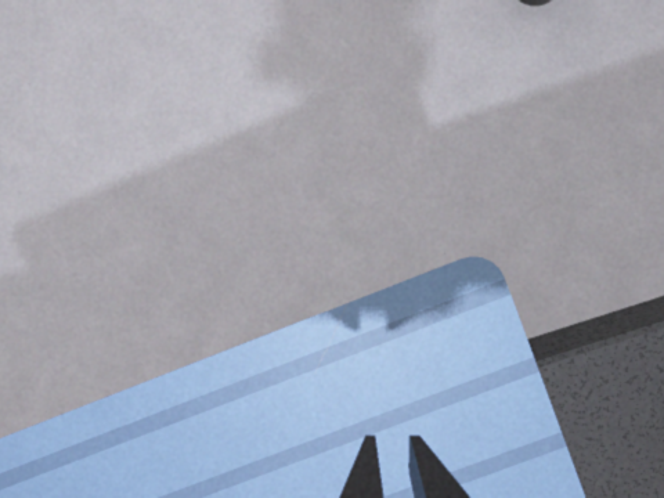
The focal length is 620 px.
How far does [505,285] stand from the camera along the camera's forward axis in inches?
9.61

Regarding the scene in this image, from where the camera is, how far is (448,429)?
25.4cm

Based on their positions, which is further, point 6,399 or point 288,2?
point 6,399

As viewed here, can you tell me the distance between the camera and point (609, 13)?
0.988m

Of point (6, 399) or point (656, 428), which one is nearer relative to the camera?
point (656, 428)

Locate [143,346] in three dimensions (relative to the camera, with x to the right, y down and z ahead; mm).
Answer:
(-332, 172, 1083)

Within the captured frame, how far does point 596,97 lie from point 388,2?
1.228 feet

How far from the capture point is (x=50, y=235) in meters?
1.054

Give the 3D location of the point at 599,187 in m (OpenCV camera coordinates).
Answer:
(0.447, -0.103, 1.032)

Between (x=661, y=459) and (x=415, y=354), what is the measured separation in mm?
112

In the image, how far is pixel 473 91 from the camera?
3.311 feet

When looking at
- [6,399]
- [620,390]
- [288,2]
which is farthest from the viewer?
[6,399]

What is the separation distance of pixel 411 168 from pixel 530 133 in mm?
203

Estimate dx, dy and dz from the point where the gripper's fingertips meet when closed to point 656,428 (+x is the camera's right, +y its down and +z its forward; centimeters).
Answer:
(11.7, 1.9, 8.6)

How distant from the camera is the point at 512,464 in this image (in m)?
0.256

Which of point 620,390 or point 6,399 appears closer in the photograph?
point 620,390

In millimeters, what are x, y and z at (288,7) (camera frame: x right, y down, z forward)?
(-70, -388, 991)

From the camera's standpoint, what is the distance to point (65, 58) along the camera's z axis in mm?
1007

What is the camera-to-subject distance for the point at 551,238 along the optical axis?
3.432 feet

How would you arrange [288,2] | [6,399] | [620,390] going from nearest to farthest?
[620,390] → [288,2] → [6,399]

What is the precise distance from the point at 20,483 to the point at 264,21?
871mm

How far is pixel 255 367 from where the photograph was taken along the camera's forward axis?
25.1cm

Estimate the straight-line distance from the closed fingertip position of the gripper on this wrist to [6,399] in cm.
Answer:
113.0

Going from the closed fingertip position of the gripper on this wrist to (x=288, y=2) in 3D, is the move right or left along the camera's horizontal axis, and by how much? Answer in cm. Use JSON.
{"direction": "left", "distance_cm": 8.6}

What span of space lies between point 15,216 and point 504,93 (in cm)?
84.5

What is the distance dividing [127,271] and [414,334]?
2.955 ft
